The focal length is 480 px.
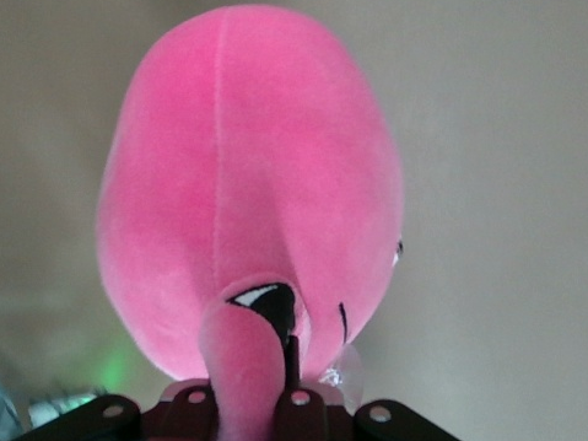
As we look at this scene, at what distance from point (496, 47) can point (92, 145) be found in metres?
0.46

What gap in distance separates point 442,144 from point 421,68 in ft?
0.32

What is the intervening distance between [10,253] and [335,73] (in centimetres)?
63.7

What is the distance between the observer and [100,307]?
725 millimetres

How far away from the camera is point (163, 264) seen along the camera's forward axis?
0.17m

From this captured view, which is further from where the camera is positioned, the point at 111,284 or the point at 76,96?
the point at 76,96

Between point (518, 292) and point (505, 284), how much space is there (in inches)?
1.10

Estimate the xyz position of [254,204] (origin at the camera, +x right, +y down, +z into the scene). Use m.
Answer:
(-0.014, -0.006, 0.168)

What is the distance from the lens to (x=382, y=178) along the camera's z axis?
0.20 metres

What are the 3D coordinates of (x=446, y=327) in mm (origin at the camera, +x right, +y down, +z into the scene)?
(232, 162, 730)

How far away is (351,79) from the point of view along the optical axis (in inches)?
8.15

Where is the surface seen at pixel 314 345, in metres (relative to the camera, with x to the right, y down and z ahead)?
(0.007, 0.043, 0.166)

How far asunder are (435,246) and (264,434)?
55.6 centimetres

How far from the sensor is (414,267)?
66.0 centimetres

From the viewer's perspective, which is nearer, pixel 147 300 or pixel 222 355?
pixel 222 355

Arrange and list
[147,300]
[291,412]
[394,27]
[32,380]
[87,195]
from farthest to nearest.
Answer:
[32,380] > [87,195] > [394,27] > [147,300] > [291,412]

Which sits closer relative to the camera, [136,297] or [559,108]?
[136,297]

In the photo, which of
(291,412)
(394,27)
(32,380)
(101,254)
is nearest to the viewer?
(291,412)

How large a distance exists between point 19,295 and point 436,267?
61.9 cm

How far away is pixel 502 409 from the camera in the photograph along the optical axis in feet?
2.79

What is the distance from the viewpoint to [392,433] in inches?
4.16

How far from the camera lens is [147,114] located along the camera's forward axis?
0.19 metres

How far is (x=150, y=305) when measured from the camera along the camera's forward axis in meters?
0.17
